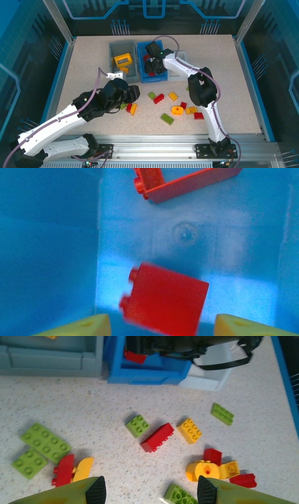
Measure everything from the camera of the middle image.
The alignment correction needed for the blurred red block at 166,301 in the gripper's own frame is 0.2 centimetres right and 0.0 centimetres up.
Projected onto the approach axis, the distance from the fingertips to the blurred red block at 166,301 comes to 1.5 centimetres.
